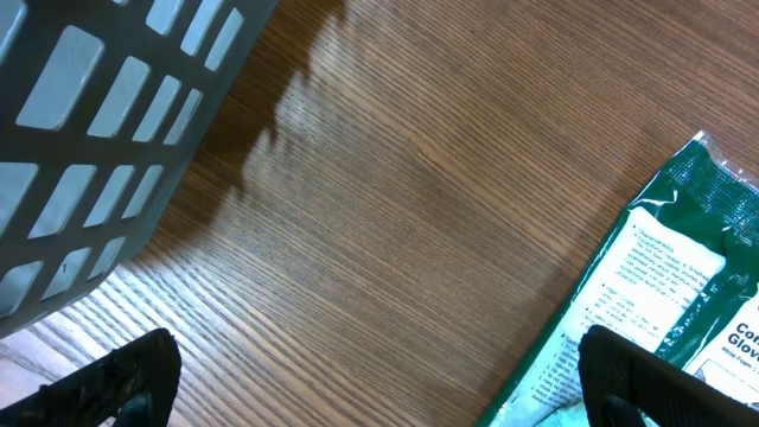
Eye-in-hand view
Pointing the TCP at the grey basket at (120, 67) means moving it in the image up.
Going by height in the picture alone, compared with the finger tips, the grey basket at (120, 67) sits higher.
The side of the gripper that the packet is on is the right.
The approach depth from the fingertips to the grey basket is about 0.062 m.
